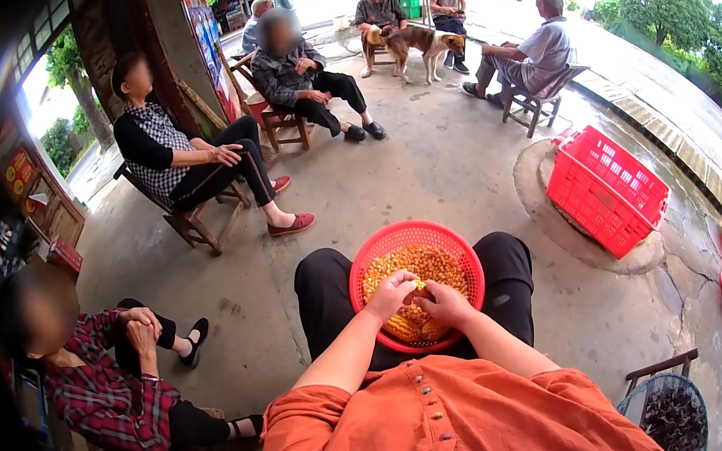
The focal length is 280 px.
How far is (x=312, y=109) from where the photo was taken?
147.5cm

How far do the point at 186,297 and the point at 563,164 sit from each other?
197.2cm

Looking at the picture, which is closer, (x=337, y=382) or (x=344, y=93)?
(x=337, y=382)

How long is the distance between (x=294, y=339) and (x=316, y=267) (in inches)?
21.63

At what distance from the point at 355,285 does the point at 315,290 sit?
0.294ft

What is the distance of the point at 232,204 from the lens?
145.8 cm

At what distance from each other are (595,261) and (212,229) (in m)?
2.089

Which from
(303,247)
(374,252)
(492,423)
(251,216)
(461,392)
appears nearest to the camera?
(492,423)

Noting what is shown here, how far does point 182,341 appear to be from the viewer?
2.880 feet

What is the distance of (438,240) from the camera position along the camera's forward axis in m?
0.688

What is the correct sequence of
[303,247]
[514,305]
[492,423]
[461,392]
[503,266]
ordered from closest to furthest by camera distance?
[492,423] < [461,392] < [514,305] < [503,266] < [303,247]

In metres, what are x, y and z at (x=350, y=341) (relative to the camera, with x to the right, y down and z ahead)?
(-0.023, 0.207, 0.461)

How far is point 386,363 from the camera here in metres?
0.495

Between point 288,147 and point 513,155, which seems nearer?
point 513,155

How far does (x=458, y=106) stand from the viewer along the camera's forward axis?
1981 millimetres

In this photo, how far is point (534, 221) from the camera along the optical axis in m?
1.175

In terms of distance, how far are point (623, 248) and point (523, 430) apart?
126.7 centimetres

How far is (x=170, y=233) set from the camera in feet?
4.894

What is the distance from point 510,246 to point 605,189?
2.469ft

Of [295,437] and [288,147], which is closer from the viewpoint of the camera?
[295,437]

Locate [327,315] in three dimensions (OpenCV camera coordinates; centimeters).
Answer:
(-7.2, 18.6, 54.6)

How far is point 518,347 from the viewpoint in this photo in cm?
39.3

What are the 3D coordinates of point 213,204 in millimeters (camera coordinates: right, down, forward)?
(-956, -131, 1589)
